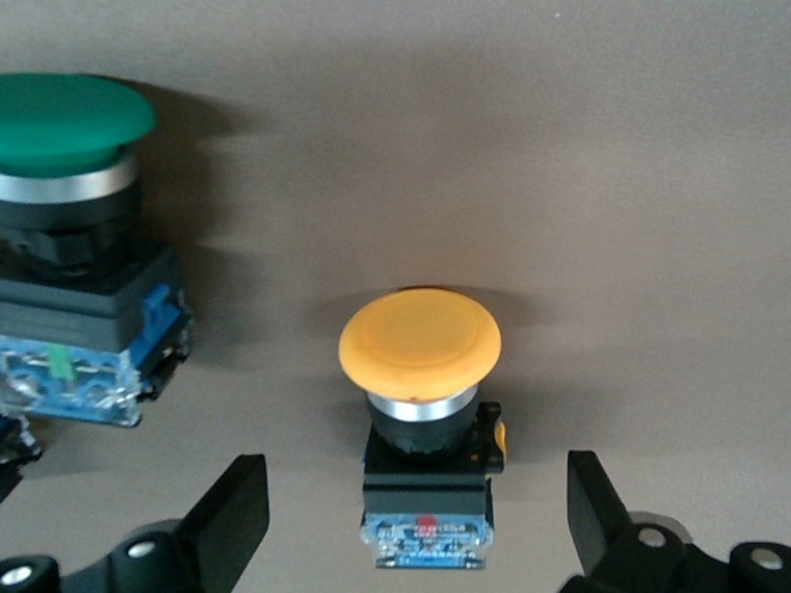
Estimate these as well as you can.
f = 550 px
- relative position of the green-capped button seen at (63, 122) wrt fingertips in gripper coords
No need to be exact. Say it as you would aloud.
- left: sixty-five millimetres, up: ninety-four millimetres and back: fifty-two millimetres
- In this image, is the orange-yellow button seen at (419, 346) less than 130 millimetres from the tips of the fingers?
- yes
